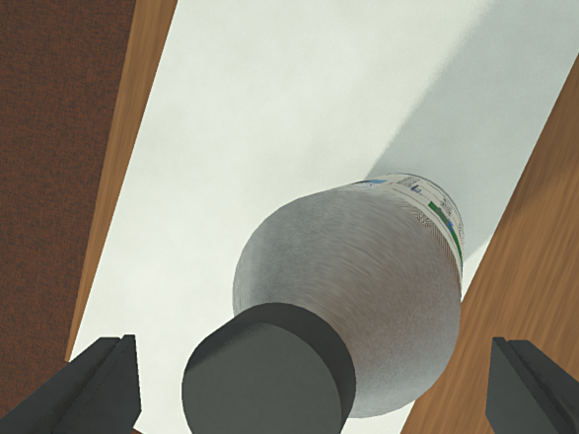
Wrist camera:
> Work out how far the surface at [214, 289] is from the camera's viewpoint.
~336 mm
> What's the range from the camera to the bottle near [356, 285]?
~123 mm
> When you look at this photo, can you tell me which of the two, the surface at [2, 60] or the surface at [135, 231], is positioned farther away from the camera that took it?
the surface at [2, 60]
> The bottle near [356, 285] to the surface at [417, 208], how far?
~55 mm
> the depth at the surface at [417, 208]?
~168 mm
